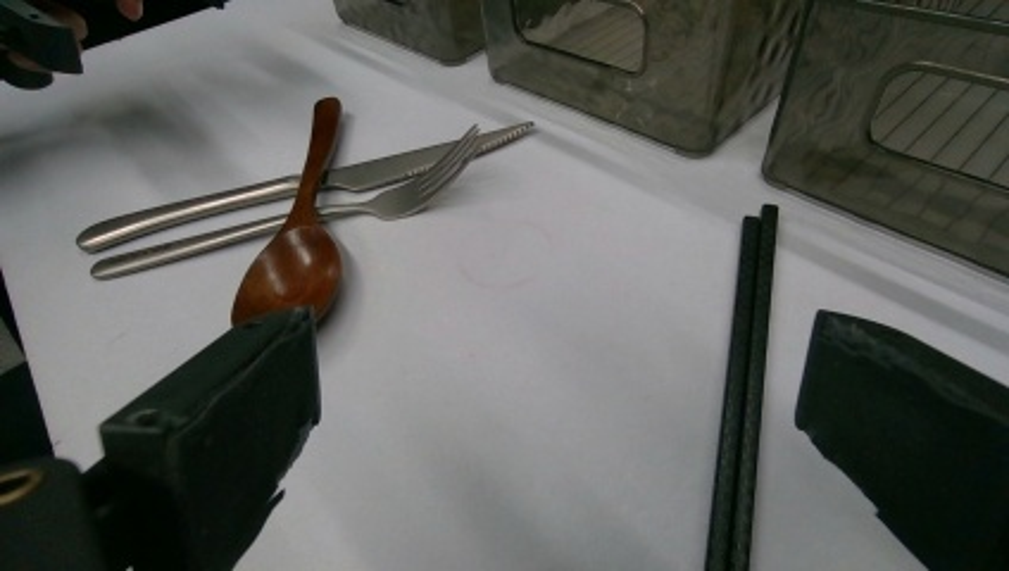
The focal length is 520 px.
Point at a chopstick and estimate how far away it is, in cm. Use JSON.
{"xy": [729, 526], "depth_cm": 13.2}
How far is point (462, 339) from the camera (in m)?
0.186
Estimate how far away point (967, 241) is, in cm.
17.5
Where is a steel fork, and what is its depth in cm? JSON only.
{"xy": [408, 196], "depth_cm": 24.3}
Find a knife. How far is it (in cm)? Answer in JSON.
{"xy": [362, 177], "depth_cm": 25.8}
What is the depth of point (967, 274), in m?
0.174
